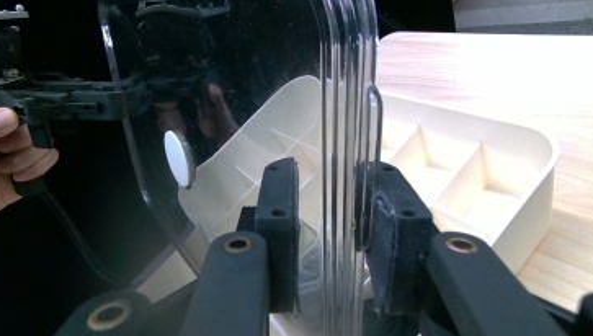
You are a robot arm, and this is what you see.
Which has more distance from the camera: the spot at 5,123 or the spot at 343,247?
The spot at 5,123 is more distant.
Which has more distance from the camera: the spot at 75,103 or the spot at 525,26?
The spot at 525,26 is more distant.
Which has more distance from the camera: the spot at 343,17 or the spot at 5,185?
The spot at 5,185 is more distant.
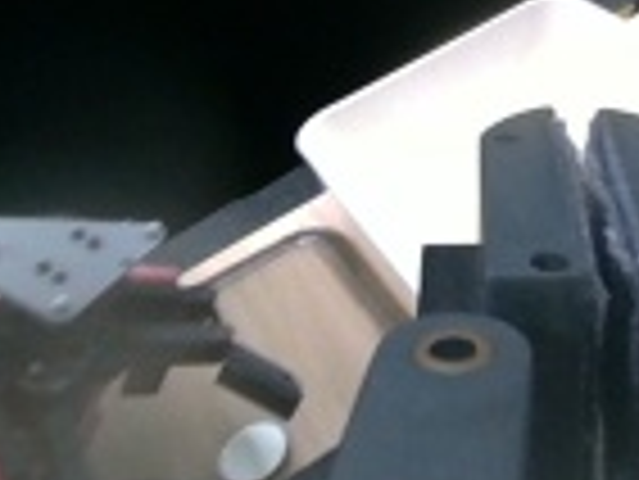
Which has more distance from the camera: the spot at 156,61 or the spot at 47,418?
The spot at 156,61 is more distant.
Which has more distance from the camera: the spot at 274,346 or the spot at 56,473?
The spot at 274,346 is more distant.
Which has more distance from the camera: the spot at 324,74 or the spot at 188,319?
The spot at 324,74 is more distant.
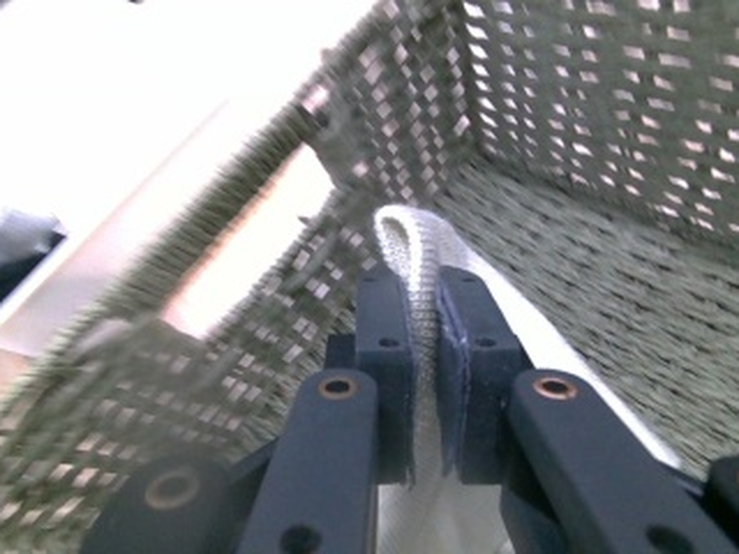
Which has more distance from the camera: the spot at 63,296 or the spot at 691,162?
The spot at 63,296 is more distant.
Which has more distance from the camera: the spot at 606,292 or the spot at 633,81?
The spot at 606,292 is more distant.
